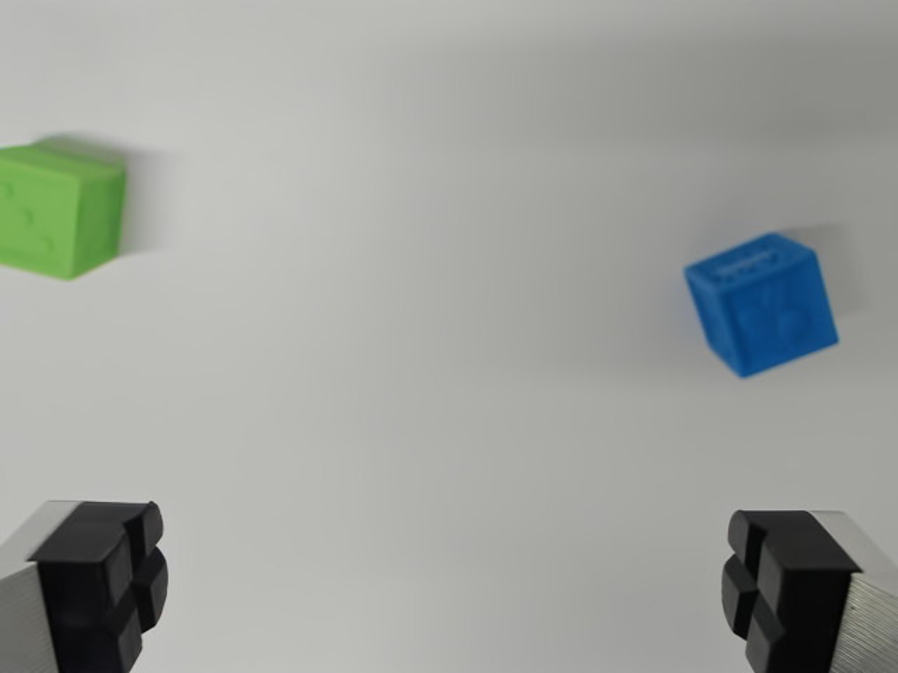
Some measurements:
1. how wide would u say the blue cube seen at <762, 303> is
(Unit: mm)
67 mm or so.
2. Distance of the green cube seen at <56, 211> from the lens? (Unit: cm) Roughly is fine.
36 cm from the camera.
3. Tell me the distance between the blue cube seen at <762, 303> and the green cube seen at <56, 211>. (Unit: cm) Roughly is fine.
roughly 36 cm
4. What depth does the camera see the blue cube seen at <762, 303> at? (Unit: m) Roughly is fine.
0.38 m or so.
